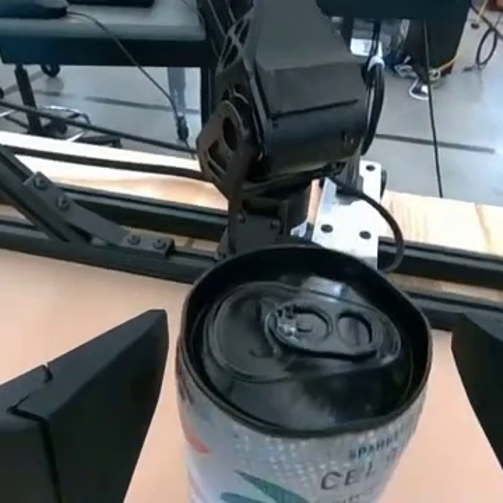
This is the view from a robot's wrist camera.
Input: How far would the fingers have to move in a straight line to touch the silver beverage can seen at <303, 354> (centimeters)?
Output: 1.0 cm
